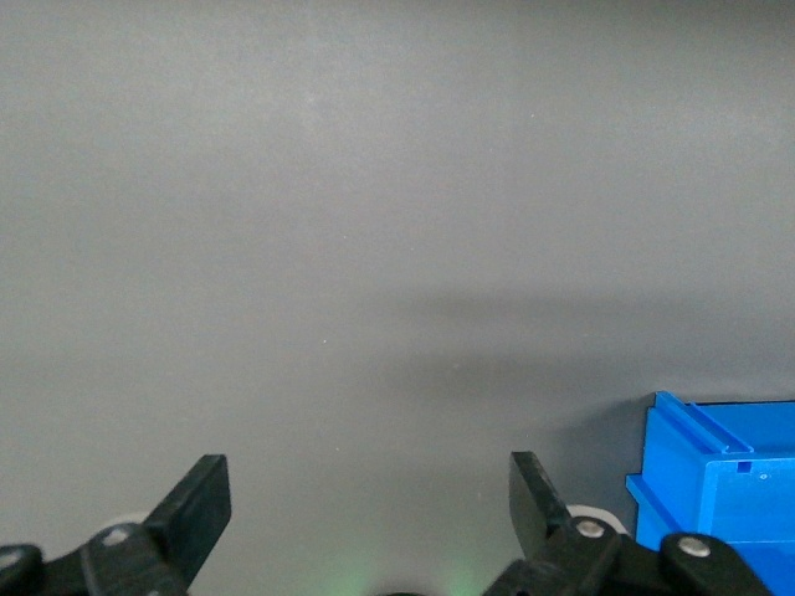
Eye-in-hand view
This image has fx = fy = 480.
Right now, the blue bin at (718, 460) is forty-three centimetres from the gripper tips.
